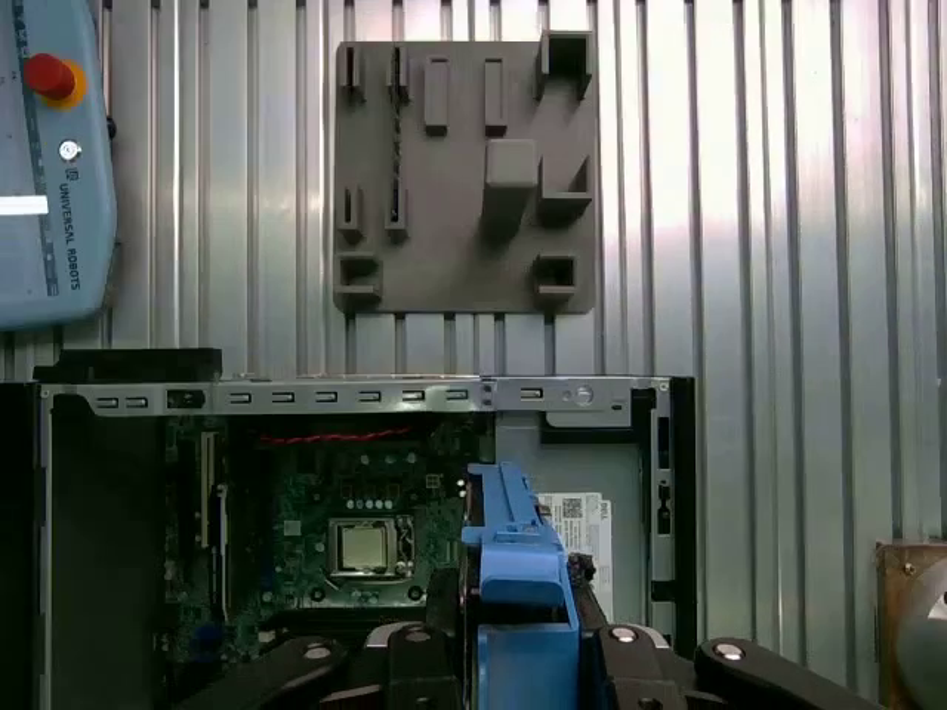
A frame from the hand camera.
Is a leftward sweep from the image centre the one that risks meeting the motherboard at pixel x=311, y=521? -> Yes.
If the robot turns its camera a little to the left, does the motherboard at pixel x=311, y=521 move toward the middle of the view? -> Yes.
